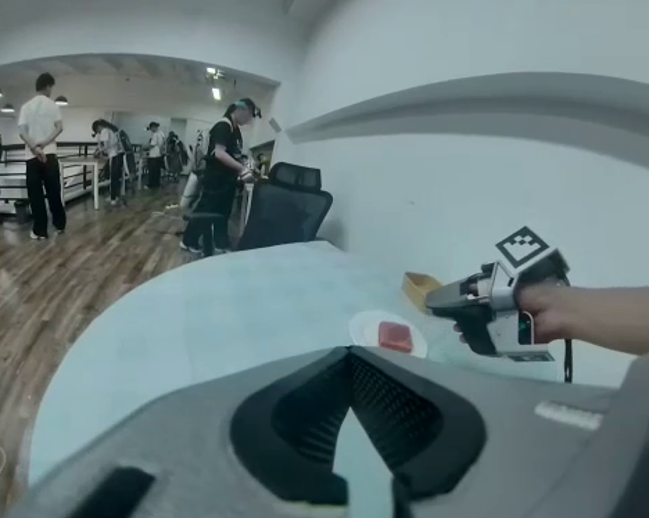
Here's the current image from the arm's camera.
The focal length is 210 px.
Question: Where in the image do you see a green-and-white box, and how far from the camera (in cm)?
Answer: I don't see the green-and-white box anywhere in the frame.

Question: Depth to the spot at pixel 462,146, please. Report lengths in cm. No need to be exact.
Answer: 69 centimetres.

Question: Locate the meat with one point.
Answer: 395,340

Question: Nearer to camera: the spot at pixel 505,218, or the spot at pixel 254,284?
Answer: The spot at pixel 254,284.

